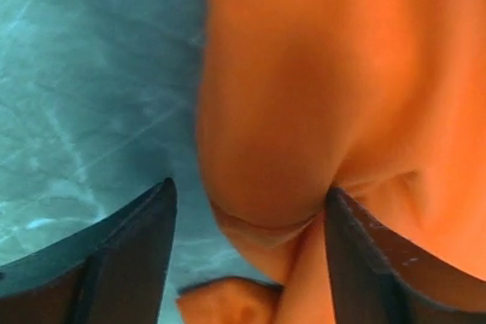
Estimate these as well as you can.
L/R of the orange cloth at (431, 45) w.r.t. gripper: Right.
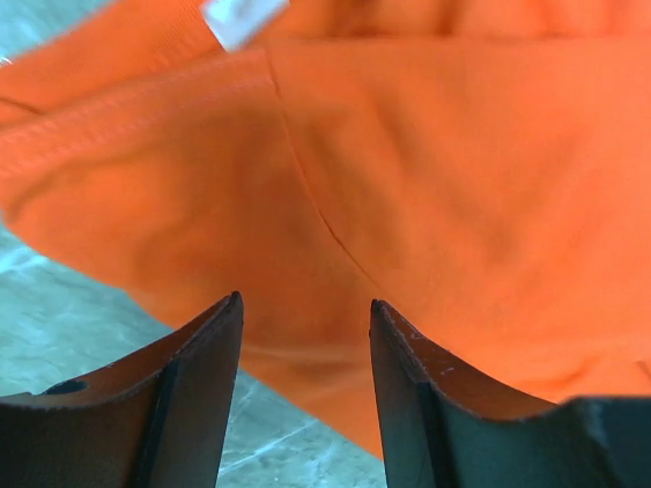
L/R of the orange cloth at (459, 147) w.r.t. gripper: Right.
